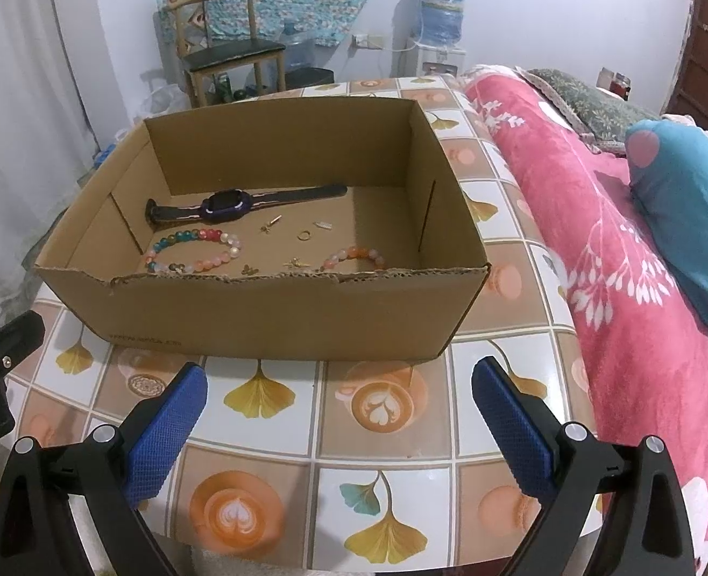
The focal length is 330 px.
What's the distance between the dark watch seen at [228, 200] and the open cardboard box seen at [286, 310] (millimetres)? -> Roughly 206 millimetres in a straight line.
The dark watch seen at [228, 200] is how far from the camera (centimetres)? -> Close to 33.0 centimetres.
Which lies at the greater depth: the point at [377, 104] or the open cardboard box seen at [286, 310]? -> The point at [377, 104] is further.
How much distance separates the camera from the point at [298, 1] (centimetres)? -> The camera is 123.8 centimetres from the point at [298, 1].
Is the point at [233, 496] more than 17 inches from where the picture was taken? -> No.
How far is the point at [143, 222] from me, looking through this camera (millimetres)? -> 298 millimetres from the camera.
